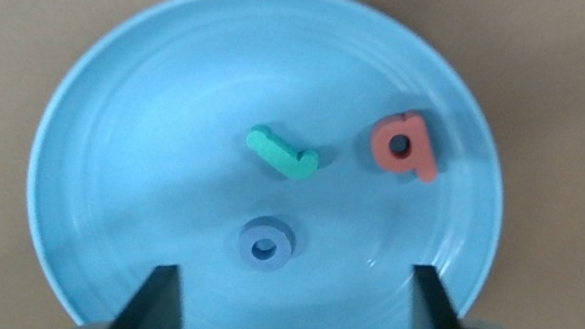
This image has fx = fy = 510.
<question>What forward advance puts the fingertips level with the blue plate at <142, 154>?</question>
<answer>0.060 meters</answer>
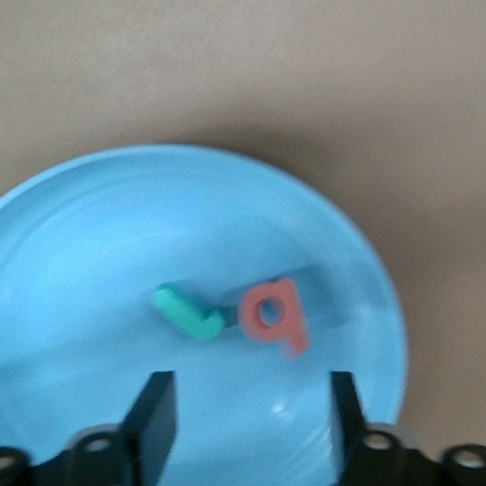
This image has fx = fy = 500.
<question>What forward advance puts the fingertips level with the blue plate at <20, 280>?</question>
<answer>0.048 meters</answer>
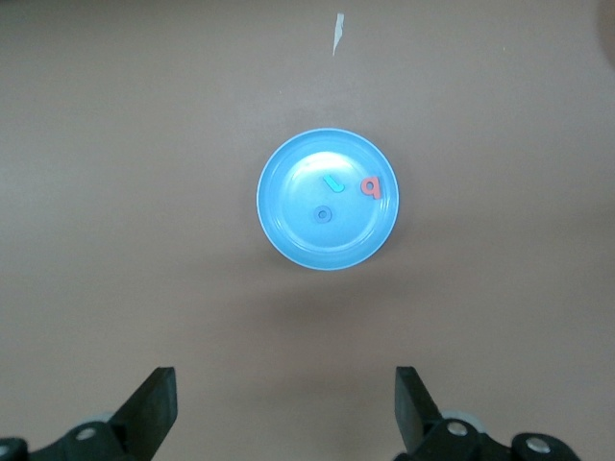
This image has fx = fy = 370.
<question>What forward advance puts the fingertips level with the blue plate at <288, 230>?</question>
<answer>0.385 meters</answer>
